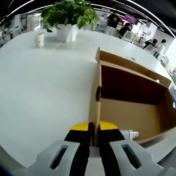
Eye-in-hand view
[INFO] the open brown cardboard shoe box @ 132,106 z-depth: 20.3 centimeters
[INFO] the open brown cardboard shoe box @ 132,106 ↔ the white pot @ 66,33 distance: 50.2 centimeters
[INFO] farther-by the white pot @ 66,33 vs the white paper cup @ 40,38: 5.6 centimeters
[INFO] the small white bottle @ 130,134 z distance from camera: 13.8 centimeters
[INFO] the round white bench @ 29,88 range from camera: 20.3 centimeters
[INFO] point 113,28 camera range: 194.4 centimeters
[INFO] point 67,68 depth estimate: 27.7 centimeters
